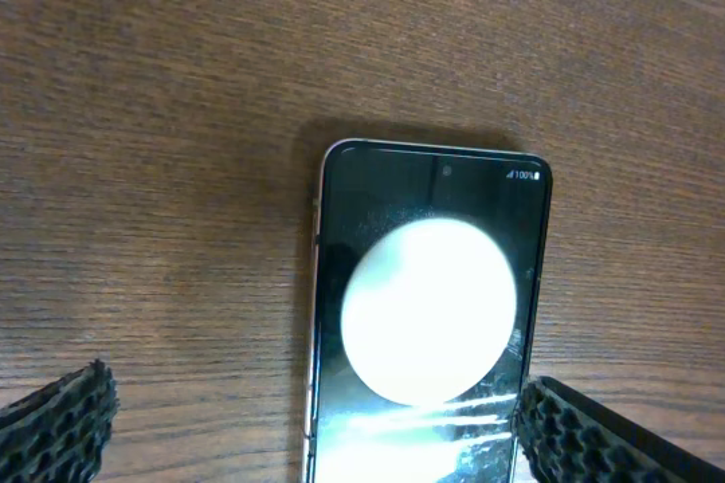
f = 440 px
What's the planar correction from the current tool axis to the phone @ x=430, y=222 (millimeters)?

You'd go 30 mm to the right and 23 mm up.

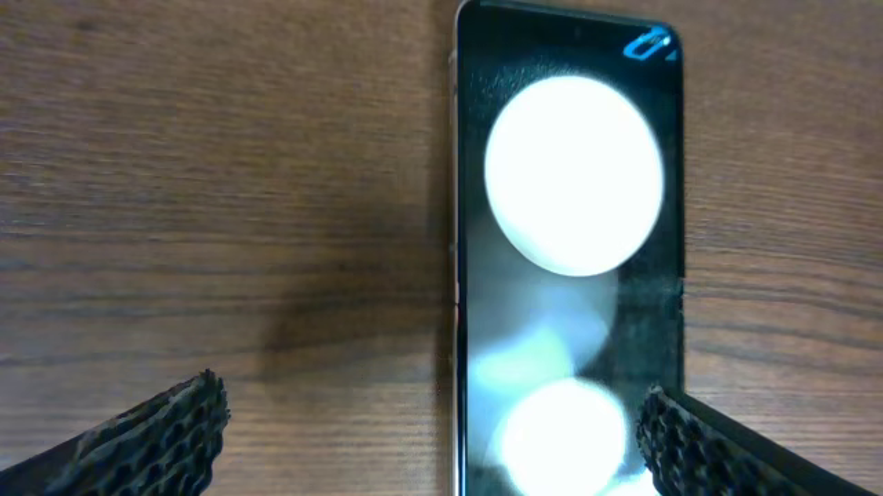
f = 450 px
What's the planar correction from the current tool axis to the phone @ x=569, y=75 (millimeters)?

You'd go 37 mm to the right and 61 mm up.

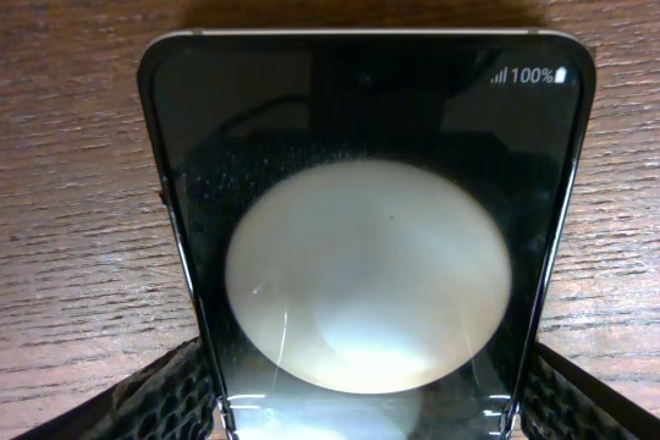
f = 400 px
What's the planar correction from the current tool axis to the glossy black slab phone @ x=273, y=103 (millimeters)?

You'd go 16 mm to the left and 61 mm up.

